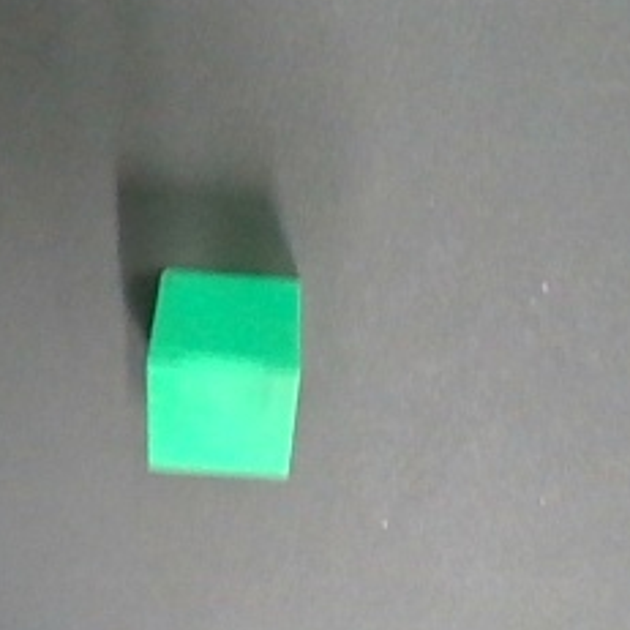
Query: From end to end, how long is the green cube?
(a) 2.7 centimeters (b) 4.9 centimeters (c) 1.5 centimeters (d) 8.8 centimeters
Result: b
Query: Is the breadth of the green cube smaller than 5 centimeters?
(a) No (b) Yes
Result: b
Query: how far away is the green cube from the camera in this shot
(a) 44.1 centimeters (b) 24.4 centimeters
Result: b
